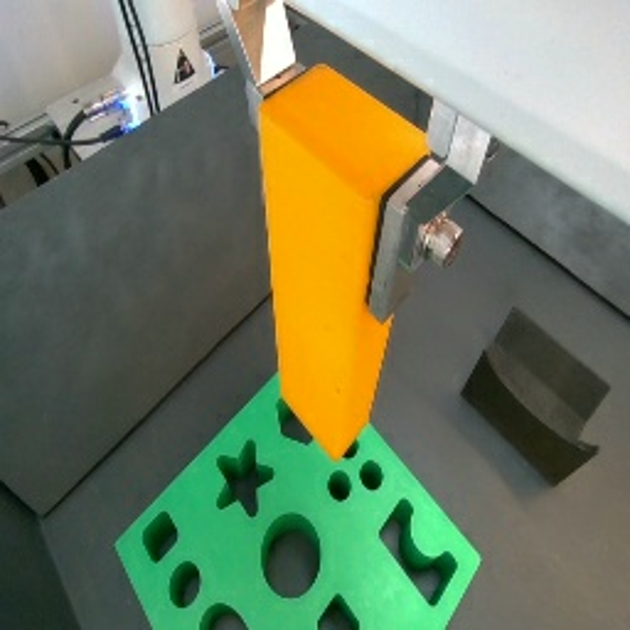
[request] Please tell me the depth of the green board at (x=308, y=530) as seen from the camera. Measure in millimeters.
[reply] 363 millimeters
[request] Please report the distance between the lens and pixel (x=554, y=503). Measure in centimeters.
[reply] 40.3 centimeters
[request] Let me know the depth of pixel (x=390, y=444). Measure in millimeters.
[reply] 430 millimeters
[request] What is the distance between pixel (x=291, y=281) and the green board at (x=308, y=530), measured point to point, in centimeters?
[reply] 25.2 centimeters
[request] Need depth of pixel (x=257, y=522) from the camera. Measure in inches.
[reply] 13.5 inches
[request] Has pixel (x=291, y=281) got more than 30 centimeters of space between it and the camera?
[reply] no
